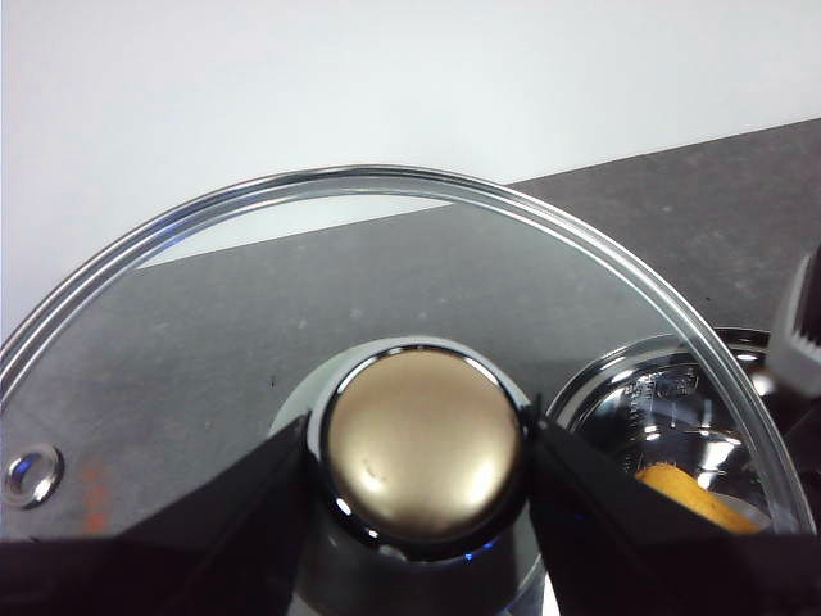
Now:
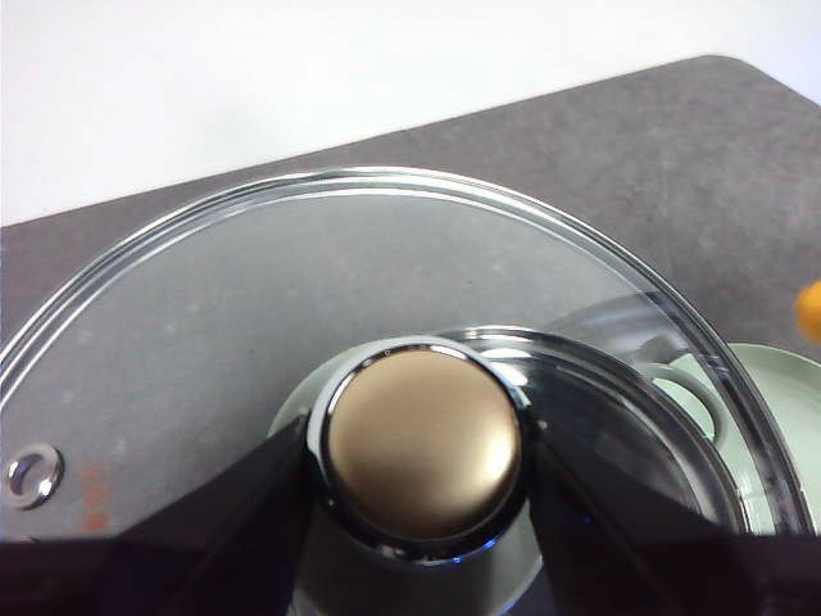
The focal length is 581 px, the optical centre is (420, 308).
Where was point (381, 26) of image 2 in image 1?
[634, 57]
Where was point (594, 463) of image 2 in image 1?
on the gripper
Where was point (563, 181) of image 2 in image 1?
[820, 209]
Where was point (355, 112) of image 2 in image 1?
[598, 137]
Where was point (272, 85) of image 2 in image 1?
[526, 112]
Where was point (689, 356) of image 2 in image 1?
out of view
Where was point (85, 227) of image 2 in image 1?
[360, 229]
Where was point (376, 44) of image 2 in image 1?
[627, 73]
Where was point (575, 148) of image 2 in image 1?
out of view
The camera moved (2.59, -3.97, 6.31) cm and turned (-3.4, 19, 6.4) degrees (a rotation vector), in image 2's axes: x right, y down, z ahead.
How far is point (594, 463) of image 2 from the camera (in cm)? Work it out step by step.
In image 1: it moves with the camera, so can't triangulate
Depth by eye: about 10.1 cm
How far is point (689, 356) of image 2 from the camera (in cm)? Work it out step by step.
In image 1: out of view, so can't triangulate
Depth by eye: about 18.2 cm
